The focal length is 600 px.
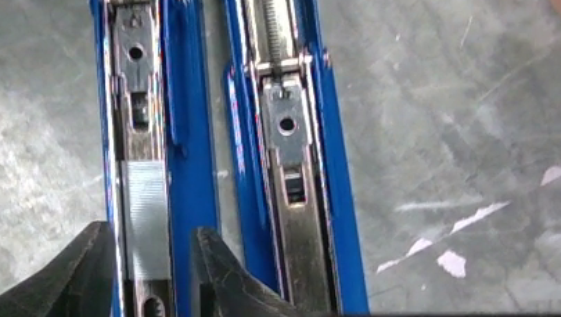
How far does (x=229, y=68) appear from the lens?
0.18m

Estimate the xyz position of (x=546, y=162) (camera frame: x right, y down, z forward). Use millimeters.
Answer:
(75, 1, 187)

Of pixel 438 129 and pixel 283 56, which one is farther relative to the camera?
pixel 438 129

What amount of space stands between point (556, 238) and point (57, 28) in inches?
6.40

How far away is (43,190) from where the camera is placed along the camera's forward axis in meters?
0.19

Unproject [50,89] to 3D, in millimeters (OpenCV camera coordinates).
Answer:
(-74, -22, 184)

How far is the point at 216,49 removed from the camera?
184mm

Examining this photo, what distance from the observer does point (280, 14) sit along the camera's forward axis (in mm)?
158

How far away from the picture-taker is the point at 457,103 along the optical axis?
186mm

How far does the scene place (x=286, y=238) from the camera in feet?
0.53

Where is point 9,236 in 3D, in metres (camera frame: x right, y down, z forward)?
(-0.090, 0.026, 0.187)

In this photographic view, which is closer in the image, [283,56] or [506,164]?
[283,56]

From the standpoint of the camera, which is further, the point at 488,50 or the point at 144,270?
the point at 488,50

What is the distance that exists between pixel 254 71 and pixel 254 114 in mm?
11

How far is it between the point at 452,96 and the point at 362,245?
5.1 cm

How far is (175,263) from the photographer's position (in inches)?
6.34

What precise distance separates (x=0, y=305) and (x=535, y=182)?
6.04 inches

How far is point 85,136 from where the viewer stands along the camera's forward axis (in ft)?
0.61

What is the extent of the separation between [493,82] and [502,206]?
3.6 cm

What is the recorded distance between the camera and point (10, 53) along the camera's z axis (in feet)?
0.60

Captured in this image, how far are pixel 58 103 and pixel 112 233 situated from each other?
0.05 metres
